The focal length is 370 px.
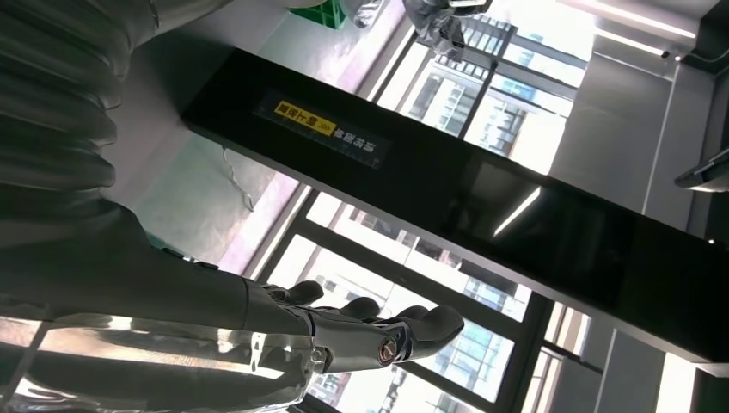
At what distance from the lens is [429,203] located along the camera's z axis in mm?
491

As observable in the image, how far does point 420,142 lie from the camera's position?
0.524 meters

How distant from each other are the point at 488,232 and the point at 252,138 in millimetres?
348

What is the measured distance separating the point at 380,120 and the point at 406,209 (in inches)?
5.53

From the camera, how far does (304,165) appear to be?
51.2 centimetres

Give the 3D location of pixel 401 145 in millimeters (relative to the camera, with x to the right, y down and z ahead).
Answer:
(54, -92, 522)

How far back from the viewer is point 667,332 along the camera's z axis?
1.399 ft

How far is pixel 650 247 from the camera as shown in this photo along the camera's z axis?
46.1cm

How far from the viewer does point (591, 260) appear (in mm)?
459

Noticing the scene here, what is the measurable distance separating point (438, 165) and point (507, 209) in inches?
4.24

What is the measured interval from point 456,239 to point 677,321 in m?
0.271

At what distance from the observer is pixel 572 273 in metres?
0.455

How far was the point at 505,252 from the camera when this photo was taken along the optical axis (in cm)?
46.8

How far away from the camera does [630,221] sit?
1.553ft

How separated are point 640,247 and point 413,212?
0.945 ft

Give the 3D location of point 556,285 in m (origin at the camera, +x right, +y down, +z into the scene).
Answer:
(0.237, 0.091, 0.452)

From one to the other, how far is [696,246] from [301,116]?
54.5 cm

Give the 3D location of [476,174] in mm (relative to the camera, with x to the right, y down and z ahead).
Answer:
(154, -50, 505)
